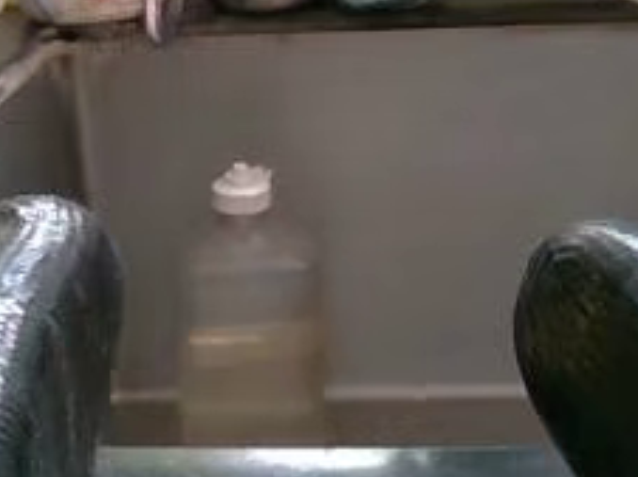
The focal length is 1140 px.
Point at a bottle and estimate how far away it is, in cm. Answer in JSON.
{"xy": [255, 351], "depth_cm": 57.0}
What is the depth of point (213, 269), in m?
0.558
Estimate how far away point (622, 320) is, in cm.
8.3
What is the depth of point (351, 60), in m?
0.583
